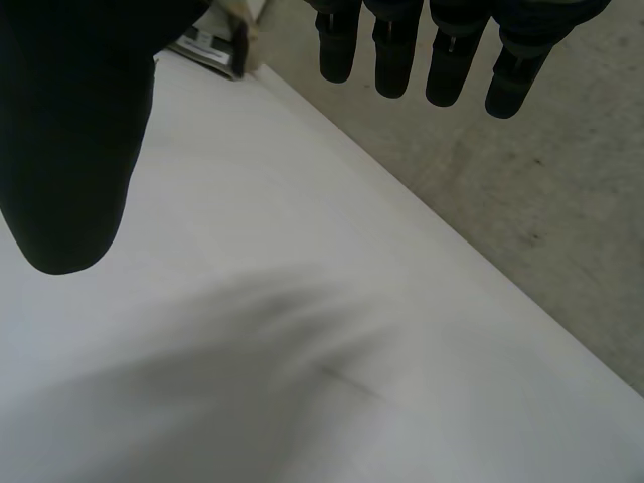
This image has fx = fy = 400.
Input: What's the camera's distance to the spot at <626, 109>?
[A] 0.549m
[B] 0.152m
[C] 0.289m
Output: A
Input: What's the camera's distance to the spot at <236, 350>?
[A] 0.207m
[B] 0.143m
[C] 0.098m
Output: A
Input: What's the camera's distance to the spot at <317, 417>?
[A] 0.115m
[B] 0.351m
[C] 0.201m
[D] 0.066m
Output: C
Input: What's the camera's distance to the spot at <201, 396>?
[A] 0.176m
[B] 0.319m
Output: A
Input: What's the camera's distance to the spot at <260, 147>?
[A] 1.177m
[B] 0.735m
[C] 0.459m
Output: C
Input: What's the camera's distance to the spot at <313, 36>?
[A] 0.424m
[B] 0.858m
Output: B
